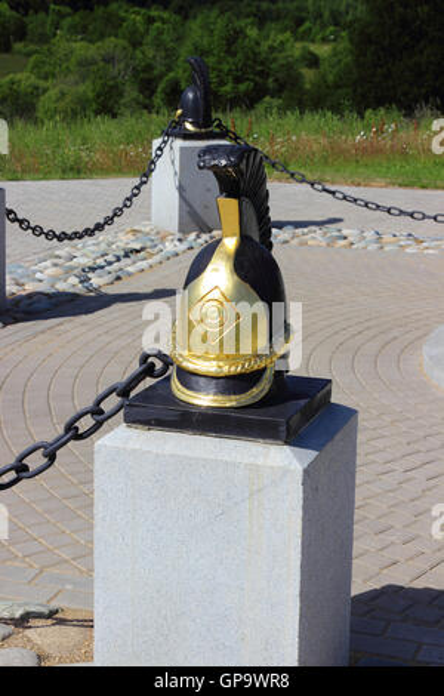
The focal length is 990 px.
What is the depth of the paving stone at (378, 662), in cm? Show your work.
Endpoints: (356, 663), (407, 664)
Actual size ≈ 17.9 cm
Apparent size = √((407 − 356)² + (664 − 663)²) = 51 px
Distance = focal length × actual size / apparent size = 990 × 17.9 / 51 = 347.5 cm
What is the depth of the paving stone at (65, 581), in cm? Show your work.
Endpoints: (32, 577), (92, 584)
Actual size ≈ 25.2 cm
Apparent size = √((92 − 32)² + (584 − 577)²) = 60 px
Distance = focal length × actual size / apparent size = 990 × 25.2 / 60 = 415.8 cm
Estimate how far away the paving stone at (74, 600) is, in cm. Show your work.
Endpoints: (55, 596), (92, 600)
Actual size ≈ 14.9 cm
Apparent size = √((92 − 55)² + (600 − 596)²) = 37 px
Distance = focal length × actual size / apparent size = 990 × 14.9 / 37 = 398.7 cm
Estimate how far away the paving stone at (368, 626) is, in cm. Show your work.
Endpoints: (351, 623), (385, 628)
Actual size ≈ 13.3 cm
Apparent size = √((385 − 351)² + (628 − 623)²) = 34 px
Distance = focal length × actual size / apparent size = 990 × 13.3 / 34 = 387.3 cm
